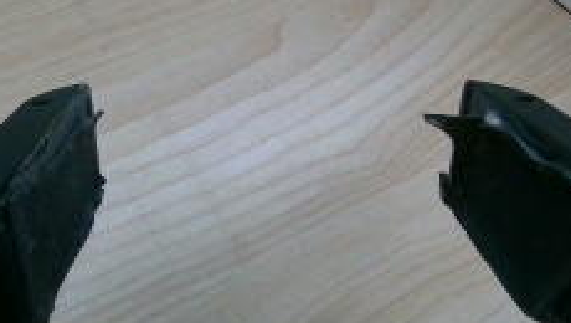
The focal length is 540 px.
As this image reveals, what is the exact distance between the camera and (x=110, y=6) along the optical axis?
0.220 m

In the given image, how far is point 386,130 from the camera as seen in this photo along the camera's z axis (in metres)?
0.206

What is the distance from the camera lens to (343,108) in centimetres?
20.9

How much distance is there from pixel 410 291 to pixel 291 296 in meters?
0.038

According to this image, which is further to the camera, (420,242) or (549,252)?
(420,242)

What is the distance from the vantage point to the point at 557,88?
231 millimetres

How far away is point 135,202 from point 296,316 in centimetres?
6.3

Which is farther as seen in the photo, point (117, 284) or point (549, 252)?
point (117, 284)

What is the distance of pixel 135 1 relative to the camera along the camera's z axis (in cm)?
22.3

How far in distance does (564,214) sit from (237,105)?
0.448 ft

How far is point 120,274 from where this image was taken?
0.162m

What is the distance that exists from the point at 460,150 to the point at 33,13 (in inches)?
7.15

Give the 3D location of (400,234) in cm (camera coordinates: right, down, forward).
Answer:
(3.8, 2.4, 18.4)

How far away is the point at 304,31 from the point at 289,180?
2.88 inches

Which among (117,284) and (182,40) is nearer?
(117,284)

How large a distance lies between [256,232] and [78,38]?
0.352 feet

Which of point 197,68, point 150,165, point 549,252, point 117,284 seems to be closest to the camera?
point 549,252

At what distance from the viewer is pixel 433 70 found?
226 millimetres

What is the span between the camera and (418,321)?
0.169 meters

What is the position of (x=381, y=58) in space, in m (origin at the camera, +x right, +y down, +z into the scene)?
(0.039, -0.043, 0.225)

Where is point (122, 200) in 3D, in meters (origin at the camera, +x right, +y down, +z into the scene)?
(-0.054, 0.013, 0.175)

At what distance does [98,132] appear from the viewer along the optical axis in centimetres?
18.6

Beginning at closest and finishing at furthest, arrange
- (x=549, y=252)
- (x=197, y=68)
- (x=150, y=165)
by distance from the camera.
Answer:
(x=549, y=252) < (x=150, y=165) < (x=197, y=68)
